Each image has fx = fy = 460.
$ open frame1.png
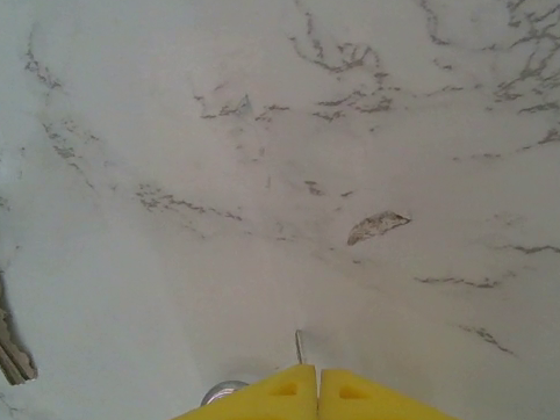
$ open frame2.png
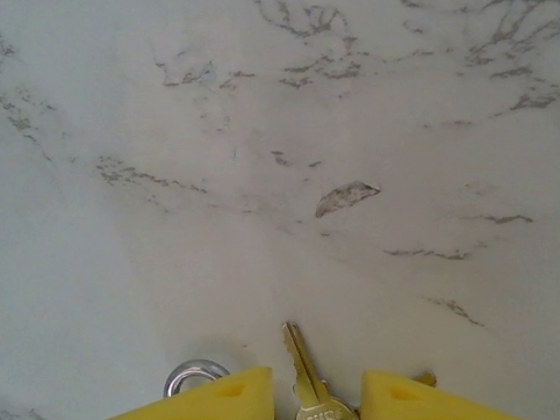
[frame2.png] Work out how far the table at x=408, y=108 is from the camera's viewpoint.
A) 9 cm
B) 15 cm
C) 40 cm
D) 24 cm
A
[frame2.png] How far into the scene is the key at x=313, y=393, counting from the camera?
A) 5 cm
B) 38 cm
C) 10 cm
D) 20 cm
C
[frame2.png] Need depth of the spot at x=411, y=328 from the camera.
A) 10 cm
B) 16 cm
A
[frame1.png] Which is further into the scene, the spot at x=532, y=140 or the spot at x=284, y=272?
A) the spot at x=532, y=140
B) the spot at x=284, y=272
B
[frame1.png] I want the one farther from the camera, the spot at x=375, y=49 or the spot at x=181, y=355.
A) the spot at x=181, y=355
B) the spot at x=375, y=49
A
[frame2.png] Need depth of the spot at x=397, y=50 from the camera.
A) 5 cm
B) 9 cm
B
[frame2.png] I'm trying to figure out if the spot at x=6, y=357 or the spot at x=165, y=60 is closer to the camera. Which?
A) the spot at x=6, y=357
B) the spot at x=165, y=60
B
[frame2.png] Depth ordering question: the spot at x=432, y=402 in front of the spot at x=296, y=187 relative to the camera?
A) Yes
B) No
A
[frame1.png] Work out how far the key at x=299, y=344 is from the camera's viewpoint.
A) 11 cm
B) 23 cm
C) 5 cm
A
